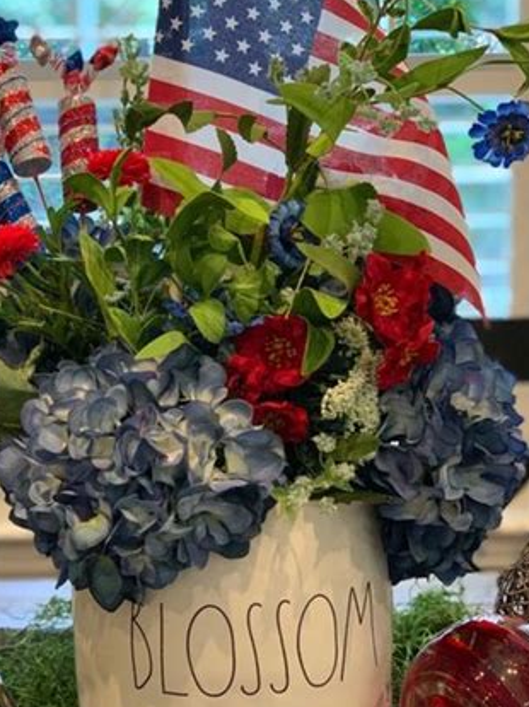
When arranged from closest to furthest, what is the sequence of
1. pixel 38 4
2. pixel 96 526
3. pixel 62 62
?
pixel 96 526
pixel 62 62
pixel 38 4

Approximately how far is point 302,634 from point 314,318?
0.20 meters

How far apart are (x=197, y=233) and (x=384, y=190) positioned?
0.44ft

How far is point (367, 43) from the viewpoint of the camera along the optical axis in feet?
2.49

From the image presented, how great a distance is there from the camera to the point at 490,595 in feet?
4.44

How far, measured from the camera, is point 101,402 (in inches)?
28.4

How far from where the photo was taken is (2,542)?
2.73 m

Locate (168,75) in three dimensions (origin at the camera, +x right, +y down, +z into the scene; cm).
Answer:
(-6, -18, 83)

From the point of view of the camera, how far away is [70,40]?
264 cm

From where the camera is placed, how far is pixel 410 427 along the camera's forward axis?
0.78 metres

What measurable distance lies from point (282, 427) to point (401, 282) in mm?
112

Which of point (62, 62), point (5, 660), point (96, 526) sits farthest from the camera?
point (5, 660)

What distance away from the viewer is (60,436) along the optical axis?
73 centimetres

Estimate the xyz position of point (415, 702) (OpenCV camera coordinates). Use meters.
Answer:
(0.10, 0.22, 0.81)

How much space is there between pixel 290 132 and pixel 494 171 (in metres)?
2.02

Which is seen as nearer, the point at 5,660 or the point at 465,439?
the point at 465,439

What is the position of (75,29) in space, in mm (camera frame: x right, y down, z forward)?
(-398, -681, 2665)

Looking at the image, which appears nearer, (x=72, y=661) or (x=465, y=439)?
(x=465, y=439)

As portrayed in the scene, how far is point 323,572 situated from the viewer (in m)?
0.78

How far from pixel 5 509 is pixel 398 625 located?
1.82 meters

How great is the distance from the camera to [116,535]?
2.36 ft

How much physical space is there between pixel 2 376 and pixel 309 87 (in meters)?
0.25
